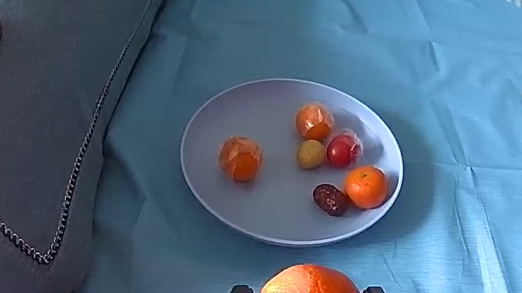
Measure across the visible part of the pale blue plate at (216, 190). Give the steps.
True size ≈ 20.0 cm
Edge pixels: (180, 162), (402, 162)
Size in pixels = 402 - 180 = 222 px
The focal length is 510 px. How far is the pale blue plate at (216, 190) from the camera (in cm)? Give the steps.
Depth = focal length · true size / size in pixels = 510 · 20.0 / 222 = 45.9 cm
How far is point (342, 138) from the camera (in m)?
0.465
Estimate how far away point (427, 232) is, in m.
0.442
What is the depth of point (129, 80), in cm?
52.6
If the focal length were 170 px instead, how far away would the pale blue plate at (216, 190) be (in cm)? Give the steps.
Depth = focal length · true size / size in pixels = 170 · 20.0 / 222 = 15.3 cm
